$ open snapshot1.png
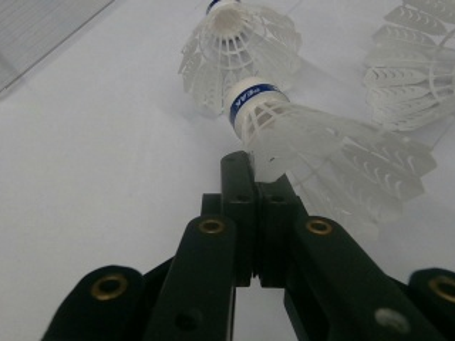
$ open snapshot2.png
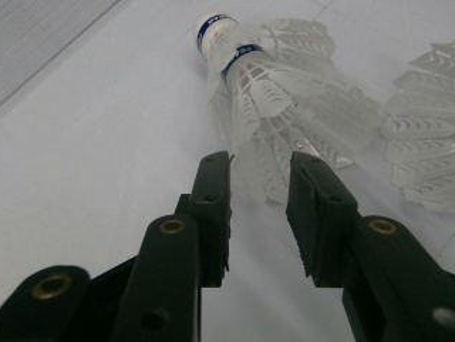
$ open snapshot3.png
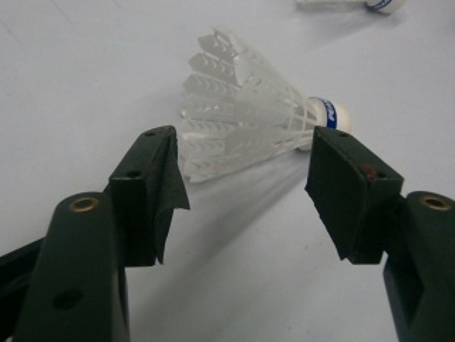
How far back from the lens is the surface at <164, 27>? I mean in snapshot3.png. From where the picture was taken, the surface at <164, 27> is about 18.8cm away.
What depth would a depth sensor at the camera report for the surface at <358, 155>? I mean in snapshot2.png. The distance between the lens and the surface at <358, 155> is 14.5cm.
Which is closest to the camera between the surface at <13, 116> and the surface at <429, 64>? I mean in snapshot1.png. Of the surface at <13, 116> and the surface at <429, 64>, the one in front from the camera's view is the surface at <429, 64>.
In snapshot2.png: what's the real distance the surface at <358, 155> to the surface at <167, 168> From the surface at <358, 155> to the surface at <167, 168> it is 9.7cm.
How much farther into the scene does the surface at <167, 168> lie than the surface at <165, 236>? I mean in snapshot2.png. Compared with the surface at <165, 236>, the surface at <167, 168> is farther from the lens by 9.6cm.
